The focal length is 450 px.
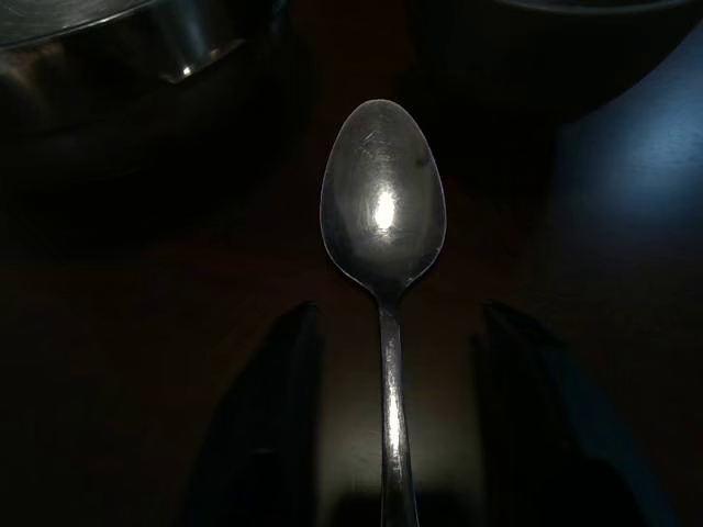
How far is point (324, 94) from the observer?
0.165 m

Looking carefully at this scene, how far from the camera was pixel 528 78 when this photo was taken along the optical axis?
0.399 feet

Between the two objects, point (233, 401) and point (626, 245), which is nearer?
point (233, 401)

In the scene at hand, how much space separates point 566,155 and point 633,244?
0.121 feet

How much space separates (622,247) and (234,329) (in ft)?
0.391

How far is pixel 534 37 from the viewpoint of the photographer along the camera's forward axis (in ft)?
0.351

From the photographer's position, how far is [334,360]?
0.124 m

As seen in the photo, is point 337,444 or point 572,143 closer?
point 337,444

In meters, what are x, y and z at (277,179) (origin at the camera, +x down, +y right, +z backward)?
(-0.026, -0.025, -0.146)

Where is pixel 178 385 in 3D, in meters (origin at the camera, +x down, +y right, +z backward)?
(0.032, -0.044, -0.112)

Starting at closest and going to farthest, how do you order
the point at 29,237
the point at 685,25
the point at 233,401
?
the point at 233,401 < the point at 685,25 < the point at 29,237

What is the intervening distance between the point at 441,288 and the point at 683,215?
0.085 meters

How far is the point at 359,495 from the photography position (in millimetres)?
106

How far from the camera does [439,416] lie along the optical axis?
0.112 meters

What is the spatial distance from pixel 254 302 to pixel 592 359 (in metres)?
0.096

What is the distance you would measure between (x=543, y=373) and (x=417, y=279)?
1.79 inches

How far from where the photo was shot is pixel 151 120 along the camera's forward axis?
12.3cm

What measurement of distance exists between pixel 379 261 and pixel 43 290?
0.346 ft

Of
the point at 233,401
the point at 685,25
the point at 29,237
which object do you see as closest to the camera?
the point at 233,401

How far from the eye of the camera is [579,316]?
0.414 ft

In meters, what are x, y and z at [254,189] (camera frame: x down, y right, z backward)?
(-0.024, -0.035, -0.156)

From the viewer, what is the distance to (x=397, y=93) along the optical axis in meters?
0.160
